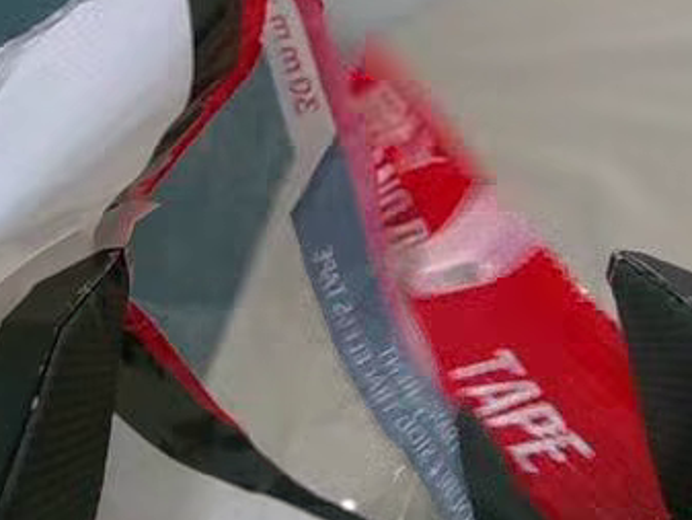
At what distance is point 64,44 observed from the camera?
105 mm

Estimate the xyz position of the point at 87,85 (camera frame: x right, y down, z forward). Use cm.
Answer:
(-3.2, -2.2, 10.2)

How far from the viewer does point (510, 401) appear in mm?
122

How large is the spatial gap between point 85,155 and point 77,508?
4.0 cm

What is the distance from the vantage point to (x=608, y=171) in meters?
0.560

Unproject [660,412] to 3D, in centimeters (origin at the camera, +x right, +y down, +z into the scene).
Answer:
(3.7, 1.8, 10.4)

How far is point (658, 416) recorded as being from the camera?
0.105m

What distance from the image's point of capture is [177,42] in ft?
0.339

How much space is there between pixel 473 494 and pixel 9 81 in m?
0.082

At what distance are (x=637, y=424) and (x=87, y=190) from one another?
2.96 inches

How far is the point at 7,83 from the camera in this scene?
10.4 cm

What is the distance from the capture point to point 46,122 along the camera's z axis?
0.100 m

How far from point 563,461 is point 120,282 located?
0.061 meters

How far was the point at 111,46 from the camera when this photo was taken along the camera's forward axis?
103mm
